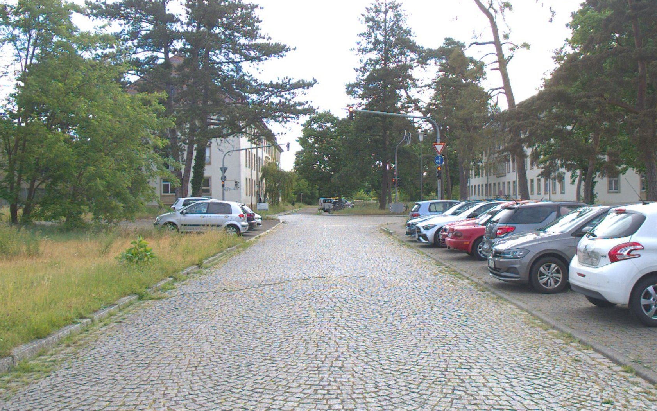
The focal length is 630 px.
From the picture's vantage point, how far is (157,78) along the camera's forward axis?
41840 mm

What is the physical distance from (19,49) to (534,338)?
2218 cm

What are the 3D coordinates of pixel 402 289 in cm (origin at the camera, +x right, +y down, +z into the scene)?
(128, 139, 1094)

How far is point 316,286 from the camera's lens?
11198mm

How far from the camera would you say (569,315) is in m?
8.59

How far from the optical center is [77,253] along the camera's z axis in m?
17.5

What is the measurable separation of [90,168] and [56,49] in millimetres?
4537

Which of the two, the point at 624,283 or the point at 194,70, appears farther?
the point at 194,70

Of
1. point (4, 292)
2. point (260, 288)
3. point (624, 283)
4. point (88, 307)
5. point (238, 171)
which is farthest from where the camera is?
point (238, 171)

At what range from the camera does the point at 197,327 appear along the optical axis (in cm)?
788

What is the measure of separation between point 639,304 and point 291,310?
448 cm

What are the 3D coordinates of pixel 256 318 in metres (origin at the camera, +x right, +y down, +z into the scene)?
(-0.94, 1.42, 8.36)

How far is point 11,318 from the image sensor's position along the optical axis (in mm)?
7251

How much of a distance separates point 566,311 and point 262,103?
128ft

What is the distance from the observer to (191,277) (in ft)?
44.4

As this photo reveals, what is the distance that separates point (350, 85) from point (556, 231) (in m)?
61.7

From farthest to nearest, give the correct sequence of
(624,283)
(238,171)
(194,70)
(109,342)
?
(238,171)
(194,70)
(624,283)
(109,342)

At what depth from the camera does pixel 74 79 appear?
21852 millimetres

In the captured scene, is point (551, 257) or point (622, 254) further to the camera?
point (551, 257)

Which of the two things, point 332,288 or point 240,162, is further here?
point 240,162

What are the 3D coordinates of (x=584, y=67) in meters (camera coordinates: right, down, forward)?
(11.11, -5.69, 27.14)

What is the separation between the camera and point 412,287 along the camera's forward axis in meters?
11.2

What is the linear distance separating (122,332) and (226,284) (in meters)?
4.21
